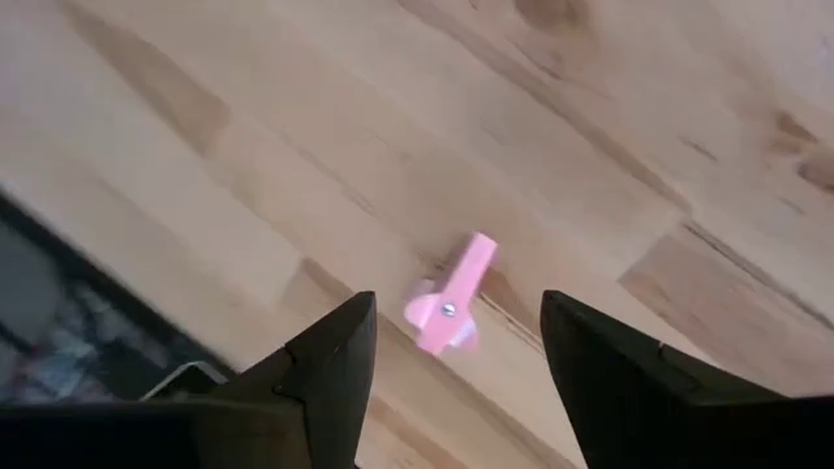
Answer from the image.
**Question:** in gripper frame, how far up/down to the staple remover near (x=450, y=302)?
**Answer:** 0.029 m down

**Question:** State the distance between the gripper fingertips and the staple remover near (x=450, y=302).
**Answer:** 0.060 m

